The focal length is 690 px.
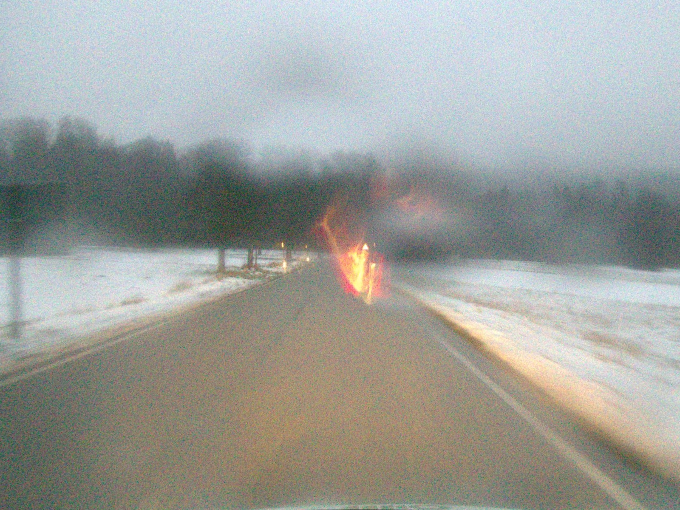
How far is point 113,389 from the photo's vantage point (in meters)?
7.88

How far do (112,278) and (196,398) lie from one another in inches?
1124

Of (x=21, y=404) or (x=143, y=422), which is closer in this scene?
(x=143, y=422)

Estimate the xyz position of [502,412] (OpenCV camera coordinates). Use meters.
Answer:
(1.61, 1.49, 6.79)

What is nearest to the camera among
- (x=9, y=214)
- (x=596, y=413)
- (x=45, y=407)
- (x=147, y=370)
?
(x=596, y=413)

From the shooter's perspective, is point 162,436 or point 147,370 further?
point 147,370

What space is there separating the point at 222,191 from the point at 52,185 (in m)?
28.2

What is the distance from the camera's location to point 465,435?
5.95 metres

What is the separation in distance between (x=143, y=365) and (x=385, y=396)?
3.89m

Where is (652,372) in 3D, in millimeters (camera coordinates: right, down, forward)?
(5186, 1854, 11273)

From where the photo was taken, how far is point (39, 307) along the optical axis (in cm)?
1972

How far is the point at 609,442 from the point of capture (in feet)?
18.8

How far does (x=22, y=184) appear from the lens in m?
14.7

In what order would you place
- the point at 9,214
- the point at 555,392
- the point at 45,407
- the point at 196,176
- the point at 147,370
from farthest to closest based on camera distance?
the point at 196,176, the point at 9,214, the point at 147,370, the point at 555,392, the point at 45,407

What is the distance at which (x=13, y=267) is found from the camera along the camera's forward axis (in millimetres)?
14647

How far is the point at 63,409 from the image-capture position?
702 centimetres

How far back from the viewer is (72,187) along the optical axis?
14720 millimetres

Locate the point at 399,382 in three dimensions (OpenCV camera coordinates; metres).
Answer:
(0.72, 1.46, 8.23)

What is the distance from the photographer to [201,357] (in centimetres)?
1028

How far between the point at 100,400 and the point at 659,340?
50.4 ft

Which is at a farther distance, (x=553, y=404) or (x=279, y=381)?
(x=279, y=381)

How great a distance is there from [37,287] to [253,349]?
18944mm

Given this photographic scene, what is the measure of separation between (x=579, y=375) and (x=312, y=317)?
26.4ft
